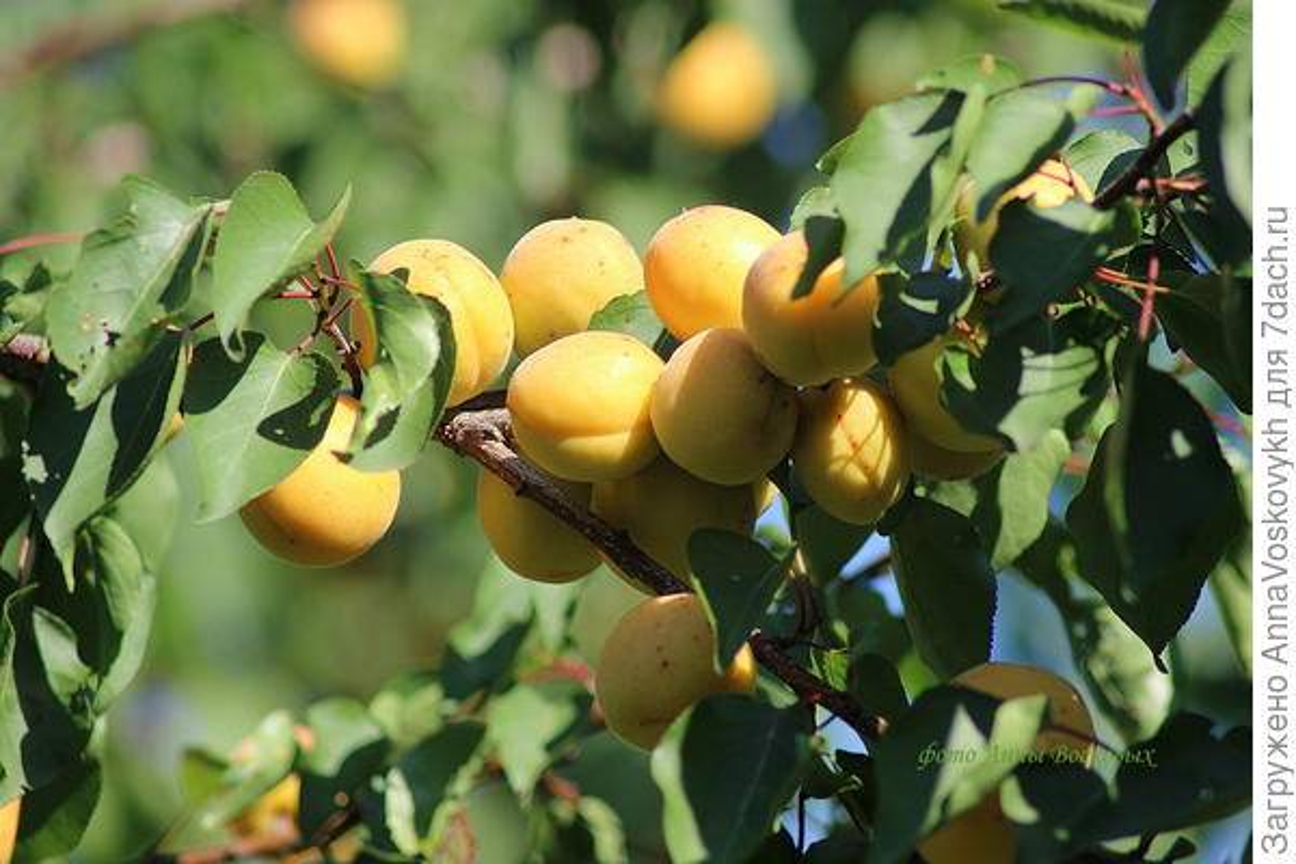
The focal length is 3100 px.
Question: need width of the green leaf seen at [1154, 508]
Answer in mm. No need to be exact. Don't use digits.
Answer: forty-two millimetres

Question: Length of the green leaf seen at [1154, 508] (longest side) (mm)? No need to be exact. Don't use digits.
Answer: sixty-eight millimetres

Question: Estimate how far from the lens the ripe apricot seen at [325, 502] is. Answer in mm. No need to be exact. Don't use digits.
Answer: eight hundred ninety-six millimetres

